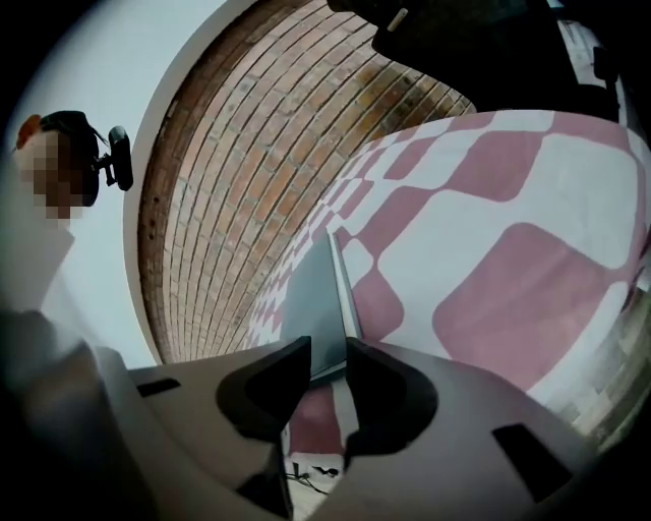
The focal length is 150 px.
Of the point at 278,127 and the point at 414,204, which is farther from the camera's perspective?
the point at 278,127

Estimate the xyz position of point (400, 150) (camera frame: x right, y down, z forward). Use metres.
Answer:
(0.121, -0.182, 0.208)

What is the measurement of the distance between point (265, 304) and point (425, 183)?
0.508 meters

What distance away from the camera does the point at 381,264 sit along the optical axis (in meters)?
0.139

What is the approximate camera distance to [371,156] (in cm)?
30.9

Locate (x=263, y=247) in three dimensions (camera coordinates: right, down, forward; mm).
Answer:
(-258, -51, 601)

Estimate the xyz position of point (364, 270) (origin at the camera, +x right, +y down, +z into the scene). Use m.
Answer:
(0.039, 0.010, 0.155)

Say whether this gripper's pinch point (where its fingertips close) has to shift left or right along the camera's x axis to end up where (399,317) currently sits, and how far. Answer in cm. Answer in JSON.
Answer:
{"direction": "right", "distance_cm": 5.8}

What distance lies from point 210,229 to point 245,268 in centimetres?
22.3

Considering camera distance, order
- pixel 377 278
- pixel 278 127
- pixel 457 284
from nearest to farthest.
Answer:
pixel 457 284
pixel 377 278
pixel 278 127

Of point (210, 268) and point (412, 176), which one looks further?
point (210, 268)

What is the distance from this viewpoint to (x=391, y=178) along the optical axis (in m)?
0.193

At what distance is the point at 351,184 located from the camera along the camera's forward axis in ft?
1.076

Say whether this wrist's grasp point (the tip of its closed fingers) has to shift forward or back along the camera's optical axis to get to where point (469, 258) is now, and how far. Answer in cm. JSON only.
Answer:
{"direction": "back", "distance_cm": 3.3}

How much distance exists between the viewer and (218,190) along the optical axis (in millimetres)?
462

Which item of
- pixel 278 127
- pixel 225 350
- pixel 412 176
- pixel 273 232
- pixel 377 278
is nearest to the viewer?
pixel 377 278

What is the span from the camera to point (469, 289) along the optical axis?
0.067 m

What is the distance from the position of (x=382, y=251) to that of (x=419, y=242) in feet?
0.126

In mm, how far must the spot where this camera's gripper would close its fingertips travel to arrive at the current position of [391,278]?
73

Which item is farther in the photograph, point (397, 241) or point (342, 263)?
point (342, 263)

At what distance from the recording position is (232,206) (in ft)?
1.640

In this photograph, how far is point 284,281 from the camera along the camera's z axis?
40.4 centimetres

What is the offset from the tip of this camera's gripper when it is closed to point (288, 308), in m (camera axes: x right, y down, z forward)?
(-0.054, 0.024, 0.127)

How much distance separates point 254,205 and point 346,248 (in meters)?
0.460

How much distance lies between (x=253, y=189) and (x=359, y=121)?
17.10 inches

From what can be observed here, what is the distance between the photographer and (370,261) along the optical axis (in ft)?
0.504

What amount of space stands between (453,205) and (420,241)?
0.040m
